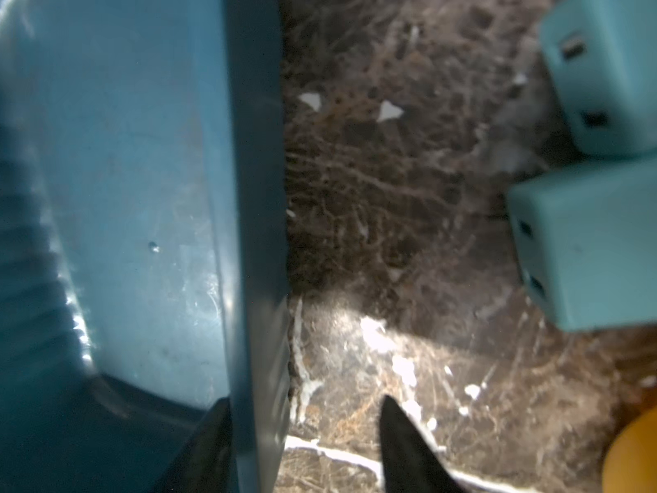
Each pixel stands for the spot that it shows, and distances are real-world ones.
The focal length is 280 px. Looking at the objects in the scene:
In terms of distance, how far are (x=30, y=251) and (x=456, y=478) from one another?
9.59 inches

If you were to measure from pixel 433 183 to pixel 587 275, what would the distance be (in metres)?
0.049

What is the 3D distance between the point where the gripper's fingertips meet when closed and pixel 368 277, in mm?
53

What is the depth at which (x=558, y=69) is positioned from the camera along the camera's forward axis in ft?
0.281

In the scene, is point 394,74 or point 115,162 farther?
point 115,162

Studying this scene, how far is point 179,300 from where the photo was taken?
0.136 meters

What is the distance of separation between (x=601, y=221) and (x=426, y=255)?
0.048 metres

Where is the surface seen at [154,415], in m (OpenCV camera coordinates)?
(-0.109, 0.098, 0.161)

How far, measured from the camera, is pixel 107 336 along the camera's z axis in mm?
153

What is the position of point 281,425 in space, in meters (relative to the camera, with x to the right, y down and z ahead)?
(-0.021, 0.073, 0.119)

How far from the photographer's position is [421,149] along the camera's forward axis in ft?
0.338

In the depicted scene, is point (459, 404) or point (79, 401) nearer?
point (459, 404)

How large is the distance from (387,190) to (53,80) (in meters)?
0.155

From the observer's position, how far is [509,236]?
10.6 centimetres

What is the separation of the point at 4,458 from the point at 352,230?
20.4cm

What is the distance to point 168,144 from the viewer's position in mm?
114

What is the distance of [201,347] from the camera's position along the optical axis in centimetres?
14.2

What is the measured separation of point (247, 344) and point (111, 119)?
0.380ft

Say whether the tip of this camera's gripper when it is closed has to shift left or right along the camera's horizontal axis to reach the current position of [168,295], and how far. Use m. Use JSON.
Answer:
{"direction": "left", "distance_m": 0.074}

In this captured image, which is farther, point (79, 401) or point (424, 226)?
point (79, 401)

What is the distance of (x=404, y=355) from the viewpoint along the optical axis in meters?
0.126

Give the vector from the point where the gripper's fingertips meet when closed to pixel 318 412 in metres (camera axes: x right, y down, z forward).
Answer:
(0.003, 0.029, 0.050)

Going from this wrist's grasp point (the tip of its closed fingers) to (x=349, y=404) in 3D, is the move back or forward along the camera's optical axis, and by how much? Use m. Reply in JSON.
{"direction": "forward", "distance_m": 0.045}

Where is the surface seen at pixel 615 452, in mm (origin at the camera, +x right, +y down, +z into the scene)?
(104, 71, 111)

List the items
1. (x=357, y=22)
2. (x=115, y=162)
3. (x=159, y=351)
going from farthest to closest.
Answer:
(x=159, y=351) > (x=115, y=162) > (x=357, y=22)

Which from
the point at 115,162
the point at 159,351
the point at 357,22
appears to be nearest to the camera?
the point at 357,22

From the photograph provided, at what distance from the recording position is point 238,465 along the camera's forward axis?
0.082m
